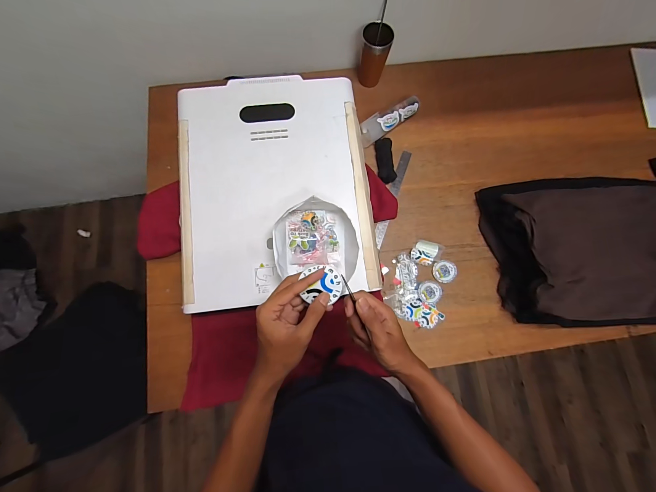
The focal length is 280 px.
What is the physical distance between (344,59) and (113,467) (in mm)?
1958

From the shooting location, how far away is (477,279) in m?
0.749

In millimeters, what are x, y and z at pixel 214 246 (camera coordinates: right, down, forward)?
(-231, 1, 566)

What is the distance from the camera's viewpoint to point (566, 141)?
87.4 centimetres

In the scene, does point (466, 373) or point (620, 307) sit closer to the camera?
point (620, 307)

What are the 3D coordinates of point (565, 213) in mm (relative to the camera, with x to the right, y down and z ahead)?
(579, -80, 676)

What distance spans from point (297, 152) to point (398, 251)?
0.369m

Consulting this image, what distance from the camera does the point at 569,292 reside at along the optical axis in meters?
0.624

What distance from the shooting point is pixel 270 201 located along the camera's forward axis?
58.9 centimetres

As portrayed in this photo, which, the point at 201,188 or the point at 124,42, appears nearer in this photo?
the point at 201,188

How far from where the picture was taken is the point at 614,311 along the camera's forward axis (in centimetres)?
69.3

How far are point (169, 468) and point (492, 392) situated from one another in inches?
64.22

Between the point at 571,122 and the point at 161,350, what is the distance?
4.442ft

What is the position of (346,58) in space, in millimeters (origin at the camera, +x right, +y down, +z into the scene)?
(55, -573, 847)

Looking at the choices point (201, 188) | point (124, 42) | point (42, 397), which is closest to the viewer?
point (201, 188)

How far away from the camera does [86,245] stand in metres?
1.524

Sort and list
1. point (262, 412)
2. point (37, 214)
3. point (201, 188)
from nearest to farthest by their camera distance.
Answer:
1. point (262, 412)
2. point (201, 188)
3. point (37, 214)

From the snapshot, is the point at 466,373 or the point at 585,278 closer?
the point at 585,278

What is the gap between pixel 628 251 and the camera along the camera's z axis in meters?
0.718

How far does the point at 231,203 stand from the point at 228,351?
0.341 metres

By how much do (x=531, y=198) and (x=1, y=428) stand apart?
7.631 feet

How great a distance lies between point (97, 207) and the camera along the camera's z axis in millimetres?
1548

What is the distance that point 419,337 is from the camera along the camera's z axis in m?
0.710
